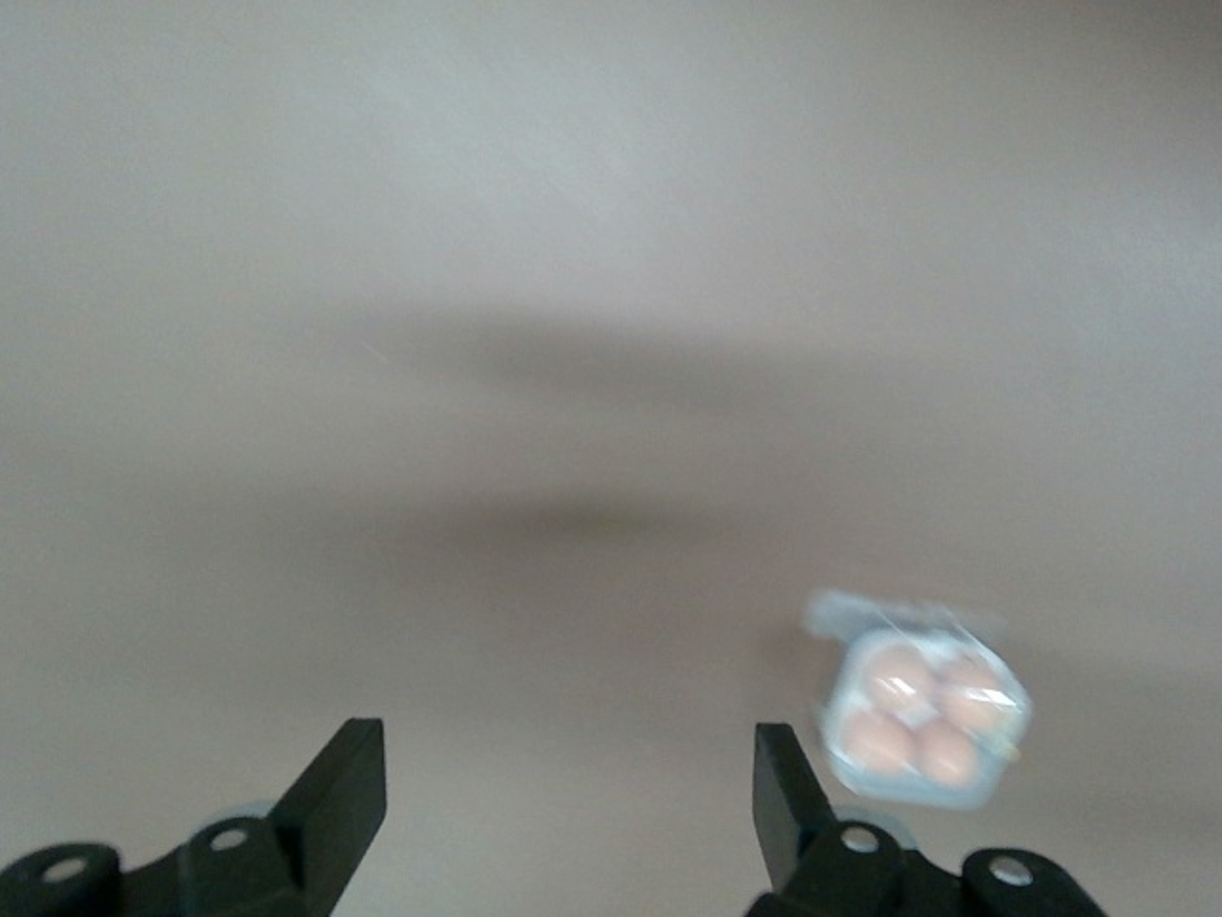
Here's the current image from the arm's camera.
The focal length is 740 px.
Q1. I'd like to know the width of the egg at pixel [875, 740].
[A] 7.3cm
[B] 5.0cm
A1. B

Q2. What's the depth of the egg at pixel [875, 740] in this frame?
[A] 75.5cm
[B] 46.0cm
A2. B

